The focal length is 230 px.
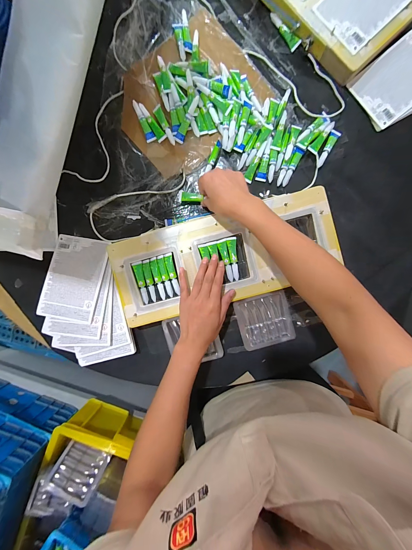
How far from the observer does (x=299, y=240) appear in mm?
329

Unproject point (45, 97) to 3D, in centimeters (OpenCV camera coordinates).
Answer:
(-21.9, -24.2, 31.5)

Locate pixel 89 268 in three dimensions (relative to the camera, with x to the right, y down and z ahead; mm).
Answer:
(-236, -12, 468)

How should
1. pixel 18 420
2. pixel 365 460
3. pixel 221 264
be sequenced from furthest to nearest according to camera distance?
1. pixel 18 420
2. pixel 221 264
3. pixel 365 460

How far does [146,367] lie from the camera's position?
484mm

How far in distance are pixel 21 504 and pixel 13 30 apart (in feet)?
2.877

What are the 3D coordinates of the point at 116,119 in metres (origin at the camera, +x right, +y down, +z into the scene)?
(-0.183, -0.318, 0.475)

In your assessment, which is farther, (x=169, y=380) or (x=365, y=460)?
(x=169, y=380)

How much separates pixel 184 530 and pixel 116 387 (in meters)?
0.669

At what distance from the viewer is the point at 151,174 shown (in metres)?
0.474

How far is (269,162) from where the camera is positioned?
1.514ft

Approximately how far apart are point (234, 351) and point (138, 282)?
0.240 m

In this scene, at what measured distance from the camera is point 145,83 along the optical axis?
1.500 feet

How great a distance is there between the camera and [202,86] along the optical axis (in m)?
0.434

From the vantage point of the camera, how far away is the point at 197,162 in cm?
46.8

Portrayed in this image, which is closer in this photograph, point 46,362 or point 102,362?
point 102,362

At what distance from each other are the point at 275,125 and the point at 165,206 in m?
0.270

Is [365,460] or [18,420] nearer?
[365,460]

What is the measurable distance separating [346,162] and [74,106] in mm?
496

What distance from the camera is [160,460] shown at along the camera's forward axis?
33.0 cm

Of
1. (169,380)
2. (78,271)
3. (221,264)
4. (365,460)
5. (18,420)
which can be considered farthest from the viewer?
(18,420)

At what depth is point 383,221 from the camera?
0.455 meters

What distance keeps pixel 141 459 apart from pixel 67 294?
32.0 cm
